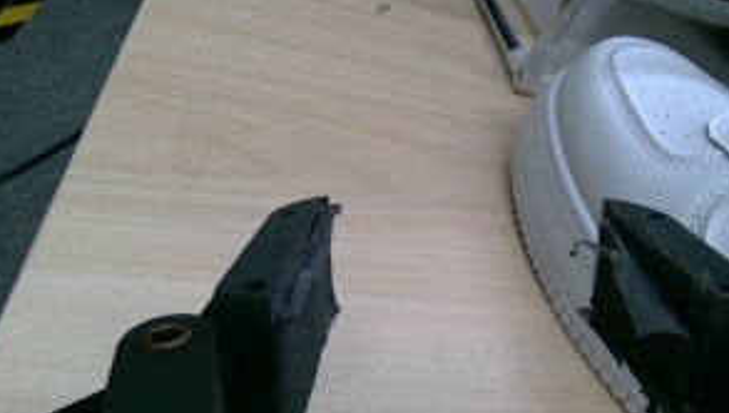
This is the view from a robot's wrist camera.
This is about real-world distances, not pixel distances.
### Judging from the image, how far is the spot at pixel [110, 41] from the spot at pixel [36, 155]? Use a full sentence.
A straight line from the spot at pixel [110, 41] to the spot at pixel [36, 155] would be 38.7 centimeters long.

### What is the depth value of the spot at pixel [128, 170]? Use a full sentence.
The spot at pixel [128, 170] is at a depth of 17.2 centimeters.

### Find the depth of the spot at pixel [36, 155]. Use a full sentence.
The image puts the spot at pixel [36, 155] at a depth of 95.6 centimeters.

### What's the depth to the spot at pixel [566, 80]? Use a full sentence.
The spot at pixel [566, 80] is at a depth of 20.2 centimeters.

### Which is closer to where the photo was taken from, the spot at pixel [177, 93] or the spot at pixel [212, 16]? Use a full sentence.
Of the spot at pixel [177, 93] and the spot at pixel [212, 16], the lower depth value goes to the spot at pixel [177, 93].

### Is the distance from the camera to the spot at pixel [110, 41] greater than the distance to the spot at pixel [673, 242]? Reply YES or NO.
YES

